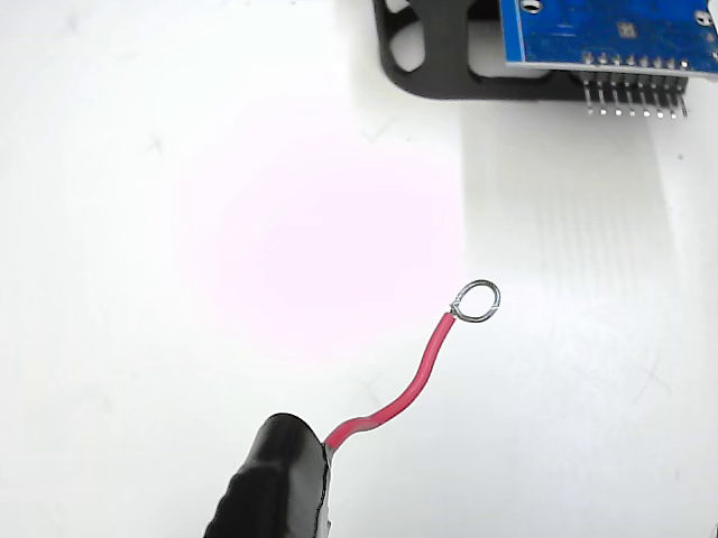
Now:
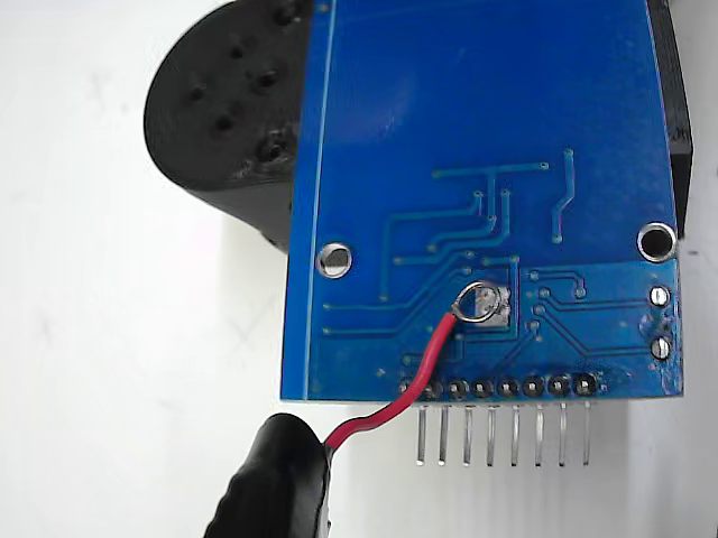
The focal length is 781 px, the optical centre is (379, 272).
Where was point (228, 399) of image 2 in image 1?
[368, 173]
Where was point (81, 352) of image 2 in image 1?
[211, 148]
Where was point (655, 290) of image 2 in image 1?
out of view
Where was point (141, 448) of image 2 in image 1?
[276, 212]
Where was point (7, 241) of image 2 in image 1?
[124, 79]
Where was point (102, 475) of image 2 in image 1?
[227, 237]
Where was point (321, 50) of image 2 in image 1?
out of view
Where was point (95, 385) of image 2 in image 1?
[227, 170]
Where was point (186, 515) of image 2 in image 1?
[322, 258]
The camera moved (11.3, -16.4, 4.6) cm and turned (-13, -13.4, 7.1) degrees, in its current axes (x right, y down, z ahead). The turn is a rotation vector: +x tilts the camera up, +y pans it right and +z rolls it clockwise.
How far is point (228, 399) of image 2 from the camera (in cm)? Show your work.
Same point in image 1: (368, 173)
Lens distortion: small
With the camera's turn undone = (368, 173) rotated by (13, 13.4, -7.1) degrees = (534, -30)
Disparity in y = -30 − 399 = -429 px
Pixels from centre = -30 − 272 = -302 px
Depth = (focal length × move down − pixels from centre × move ahead) / disparity = (781 × (-16.4) − (-302) × 4.6) / (-429) = (-12808.4 − (-1389.2)) / (-429) = -11419.2 / (-429) = 26.6 cm
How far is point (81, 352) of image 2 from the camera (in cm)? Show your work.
Same point in image 1: (211, 148)
Lens distortion: too large to triangulate
Depth by eye ≈ 29.3 cm
